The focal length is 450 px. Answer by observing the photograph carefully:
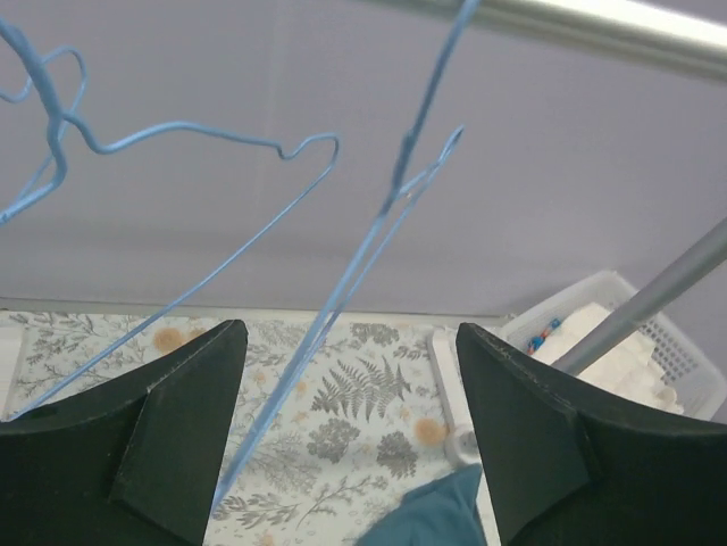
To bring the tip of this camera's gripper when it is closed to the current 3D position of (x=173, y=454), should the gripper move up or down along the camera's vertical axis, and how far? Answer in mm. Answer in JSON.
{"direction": "down", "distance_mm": 19}

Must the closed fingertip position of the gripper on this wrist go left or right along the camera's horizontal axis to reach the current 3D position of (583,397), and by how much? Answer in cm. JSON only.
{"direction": "right", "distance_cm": 4.4}

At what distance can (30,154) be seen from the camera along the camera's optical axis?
17.72 inches

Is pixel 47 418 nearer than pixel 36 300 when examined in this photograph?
Yes

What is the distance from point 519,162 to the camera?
21.97 inches

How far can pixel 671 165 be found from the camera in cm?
60.0

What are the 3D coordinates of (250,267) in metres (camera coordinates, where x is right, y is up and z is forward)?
(-0.148, 0.013, 0.633)

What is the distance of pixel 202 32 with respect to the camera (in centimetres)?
38.5

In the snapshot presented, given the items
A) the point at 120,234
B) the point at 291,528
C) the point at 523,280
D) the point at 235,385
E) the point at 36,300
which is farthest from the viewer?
the point at 523,280

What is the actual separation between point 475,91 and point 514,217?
22.3 centimetres

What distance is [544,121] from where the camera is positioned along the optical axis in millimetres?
515

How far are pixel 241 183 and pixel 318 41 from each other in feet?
0.607

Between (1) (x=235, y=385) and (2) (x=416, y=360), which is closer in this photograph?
(1) (x=235, y=385)

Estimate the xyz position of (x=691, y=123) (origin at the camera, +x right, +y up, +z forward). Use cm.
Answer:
(41.8, 19.1, 54.6)

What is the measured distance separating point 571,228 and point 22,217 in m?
0.735

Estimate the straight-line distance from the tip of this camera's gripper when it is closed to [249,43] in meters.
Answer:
0.350

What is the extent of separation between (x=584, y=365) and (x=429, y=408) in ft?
0.960

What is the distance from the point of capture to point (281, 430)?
58.3 centimetres

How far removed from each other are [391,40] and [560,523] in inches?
16.91

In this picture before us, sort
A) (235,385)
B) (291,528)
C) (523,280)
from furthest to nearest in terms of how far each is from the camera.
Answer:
(523,280)
(291,528)
(235,385)

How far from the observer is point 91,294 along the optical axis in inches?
24.48

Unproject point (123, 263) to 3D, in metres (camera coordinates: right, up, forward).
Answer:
(-0.307, 0.018, 0.588)

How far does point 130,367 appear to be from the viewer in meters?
0.583

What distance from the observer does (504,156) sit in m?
0.548

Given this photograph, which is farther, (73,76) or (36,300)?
(36,300)

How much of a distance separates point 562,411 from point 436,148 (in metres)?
0.482

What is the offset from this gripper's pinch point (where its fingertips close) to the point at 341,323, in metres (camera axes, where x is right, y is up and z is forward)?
(-0.020, -0.056, 0.563)
